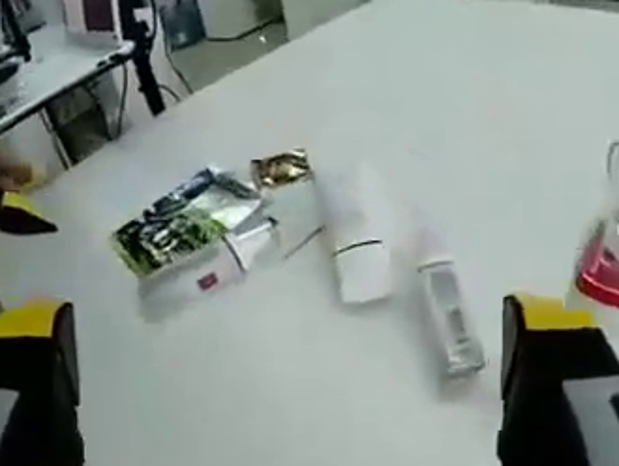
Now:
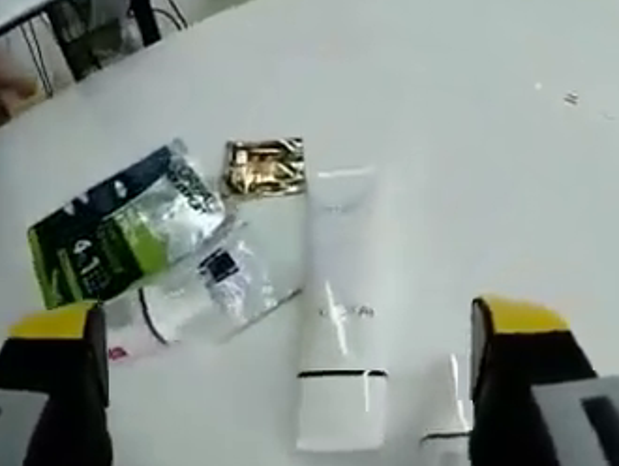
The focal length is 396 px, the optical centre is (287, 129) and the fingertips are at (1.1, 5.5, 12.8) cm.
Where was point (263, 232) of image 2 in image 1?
[290, 205]
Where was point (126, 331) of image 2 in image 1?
[216, 265]
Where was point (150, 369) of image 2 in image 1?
[234, 293]
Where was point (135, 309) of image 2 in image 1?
[223, 250]
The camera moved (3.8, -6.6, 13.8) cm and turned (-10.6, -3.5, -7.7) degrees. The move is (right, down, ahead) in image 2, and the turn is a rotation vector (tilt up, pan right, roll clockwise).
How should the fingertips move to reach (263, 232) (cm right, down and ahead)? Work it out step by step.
Same point in image 1: (290, 205)
Lens distortion: small
Corrected for the turn = (290, 205) rotated by (10.6, 3.5, 7.7) degrees = (309, 132)
Parallax in y = 132 - 232 = -100 px
Pixels from centre = 132 - 129 = 3 px
Depth = (focal length · move down - pixels from centre · move ahead) / parallax = (396 · (-6.6) - 3 · 13.8) / (-100) = (-2613.6 - 41.4) / (-100) = -2655 / (-100) = 26.6 cm
Right of the camera = (x - centre x) · depth / focal length = (263 - 287) · 26.6 / 396 = -1.6 cm
Down from the camera = (y - centre y) · depth / focal length = (232 - 129) · 26.6 / 396 = 6.9 cm
From the fingertips = (right, down, depth) - fingertips = (-1.6, 6.9, 26.6) - (1.1, 5.5, 12.8) = (-2.7, 1.4, 13.8) cm
If I closed now, would that point be between the fingertips? no
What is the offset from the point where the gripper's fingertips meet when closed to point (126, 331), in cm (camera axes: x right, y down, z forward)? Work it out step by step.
Same point in image 1: (216, 265)
Lens distortion: too large to triangulate
Depth by eye ≈ 17.7 cm
Right of the camera ≈ -8.5 cm
Down from the camera ≈ 10.6 cm
From the fingertips = (right, down, depth) - fingertips = (-8.5, 10.6, 17.7) - (1.1, 5.5, 12.8) = (-9.6, 5.1, 4.9) cm
If I closed now, would that point be between the fingertips? no
